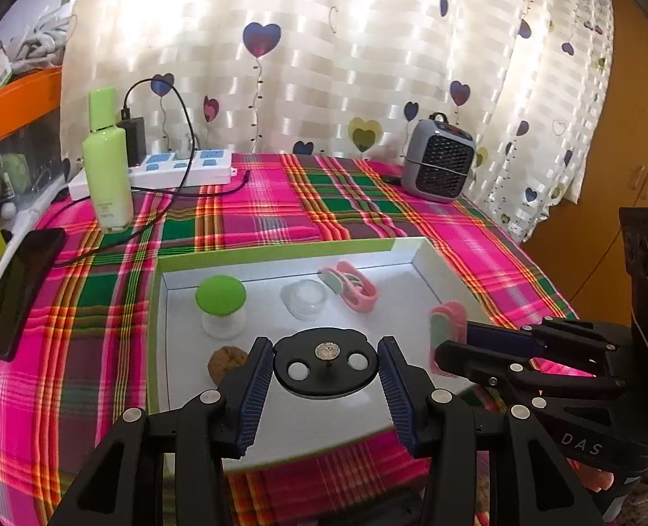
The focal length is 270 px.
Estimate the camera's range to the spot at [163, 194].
Roughly 29.9 centimetres.
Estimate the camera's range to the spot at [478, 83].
Roughly 45.0 centimetres.
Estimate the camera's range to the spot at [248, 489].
Roughly 10.6 centimetres.
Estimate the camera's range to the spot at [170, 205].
Roughly 27.5 centimetres.
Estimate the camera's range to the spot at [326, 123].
Roughly 47.9 centimetres.
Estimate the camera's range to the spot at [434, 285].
Roughly 24.9 centimetres.
